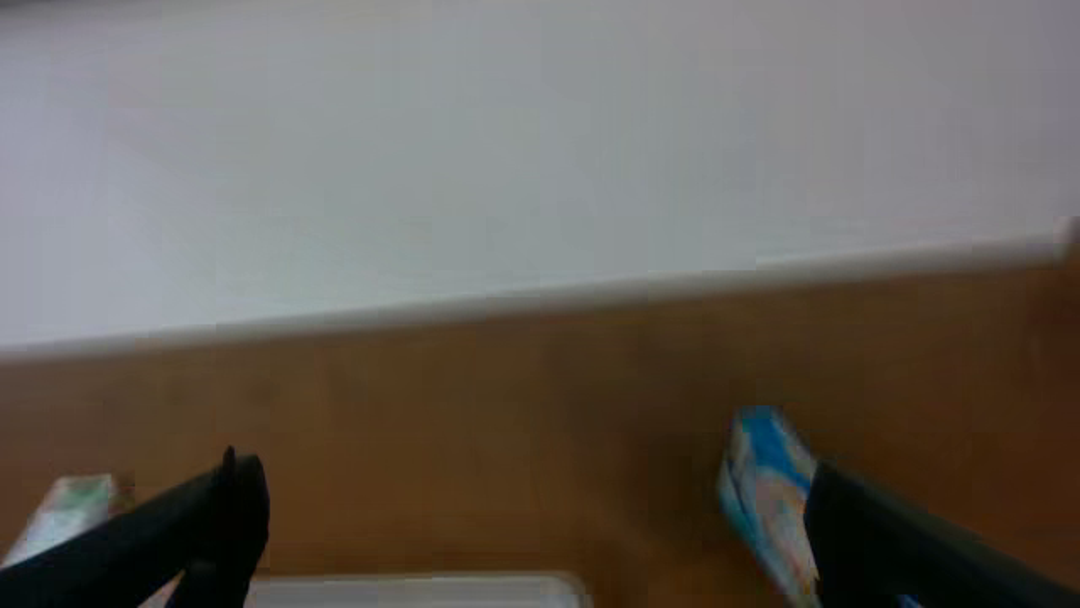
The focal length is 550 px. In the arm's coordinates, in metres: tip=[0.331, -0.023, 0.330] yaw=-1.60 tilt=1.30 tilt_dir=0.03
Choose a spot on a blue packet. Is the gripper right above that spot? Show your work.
Blue packet: at (768, 497)
Where the gripper would land: below the image
Gap right in the image: about 0.108 m
Gap up in the image: about 0.147 m
Image right, in the arm's axes = (cos(yaw), sin(yaw)) = (cos(-1.60), sin(-1.60)) = (-0.029, -1.000)
Image up, in the arm's axes = (-sin(yaw), cos(yaw)) = (1.000, -0.029)
Move = gap right * image right + gap up * image up = 0.108 * (-0.029, -1.000) + 0.147 * (1.000, -0.029) = (0.144, -0.112) m
Goal = tip + move = (0.331, -0.023) + (0.144, -0.112) = (0.475, -0.135) m
Distance to move = sqrt(0.144^2 + (-0.112)^2) = 0.182 m
Lined up (within 0.02 m)? 0.182 >= 0.02, so no
